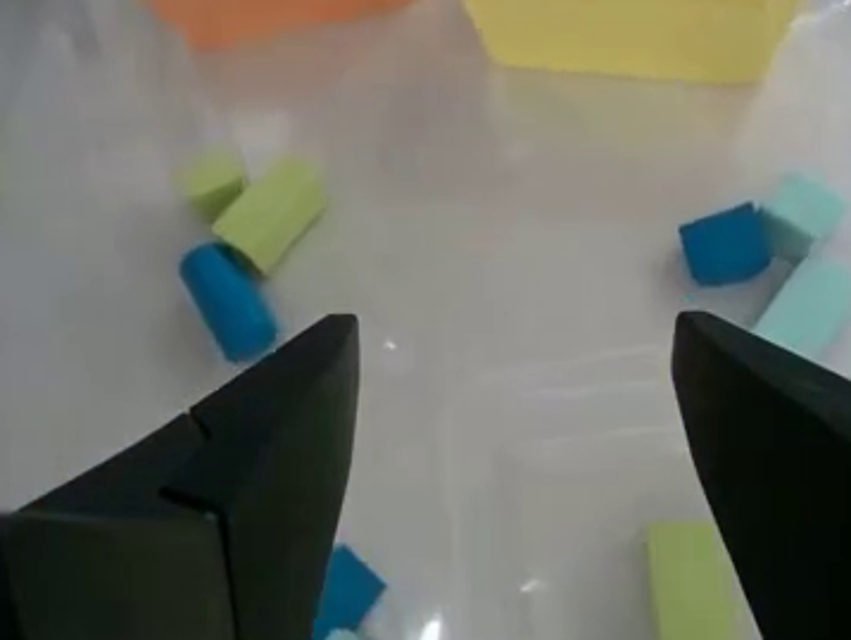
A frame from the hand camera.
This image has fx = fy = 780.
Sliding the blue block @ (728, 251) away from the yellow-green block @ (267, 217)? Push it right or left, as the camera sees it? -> right
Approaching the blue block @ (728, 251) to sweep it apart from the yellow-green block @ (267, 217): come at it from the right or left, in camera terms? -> left
